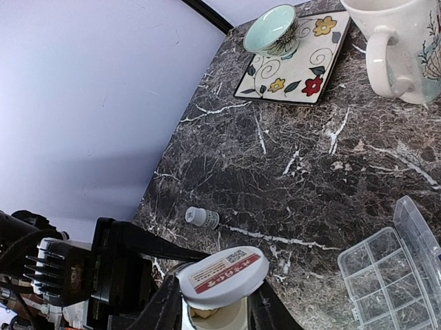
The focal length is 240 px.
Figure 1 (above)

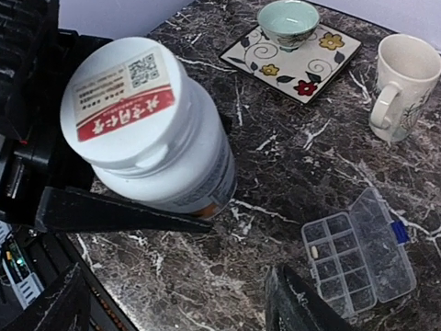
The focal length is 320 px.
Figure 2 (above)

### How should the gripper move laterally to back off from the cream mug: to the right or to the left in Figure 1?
left

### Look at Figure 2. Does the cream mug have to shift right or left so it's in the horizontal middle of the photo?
left

